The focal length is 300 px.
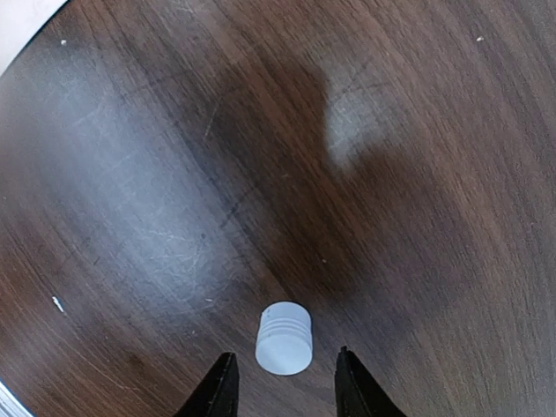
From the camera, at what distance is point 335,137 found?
9.4 cm

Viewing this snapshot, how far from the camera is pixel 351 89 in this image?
0.293 feet

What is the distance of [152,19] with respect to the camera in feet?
0.282

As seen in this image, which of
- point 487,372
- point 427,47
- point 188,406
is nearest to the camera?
point 188,406

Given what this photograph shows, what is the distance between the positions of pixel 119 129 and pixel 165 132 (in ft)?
0.064

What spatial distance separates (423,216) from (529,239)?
59mm

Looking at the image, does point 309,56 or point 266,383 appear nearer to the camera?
point 309,56

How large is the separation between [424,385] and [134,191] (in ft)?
0.525

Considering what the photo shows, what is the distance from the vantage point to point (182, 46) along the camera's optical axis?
88 mm

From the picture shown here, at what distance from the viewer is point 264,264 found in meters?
0.107

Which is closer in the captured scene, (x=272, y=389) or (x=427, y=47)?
(x=427, y=47)

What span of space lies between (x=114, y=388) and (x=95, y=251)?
0.091 meters

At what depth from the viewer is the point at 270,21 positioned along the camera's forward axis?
0.279ft

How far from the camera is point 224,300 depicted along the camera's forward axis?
0.367 feet

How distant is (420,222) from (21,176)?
17.4 cm

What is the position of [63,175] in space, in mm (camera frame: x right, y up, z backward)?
(-90, 14, -103)

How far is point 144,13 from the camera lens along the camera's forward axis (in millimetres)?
85

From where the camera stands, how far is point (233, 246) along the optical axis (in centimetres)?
10.6

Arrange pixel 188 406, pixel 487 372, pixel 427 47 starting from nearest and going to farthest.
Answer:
pixel 188 406 → pixel 427 47 → pixel 487 372

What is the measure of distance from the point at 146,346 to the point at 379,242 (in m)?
0.113

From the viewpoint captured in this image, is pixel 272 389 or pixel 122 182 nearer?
pixel 122 182

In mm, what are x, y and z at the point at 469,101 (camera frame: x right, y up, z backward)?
(68, 38, -87)

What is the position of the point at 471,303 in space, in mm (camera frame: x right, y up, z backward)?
(84, -42, -107)
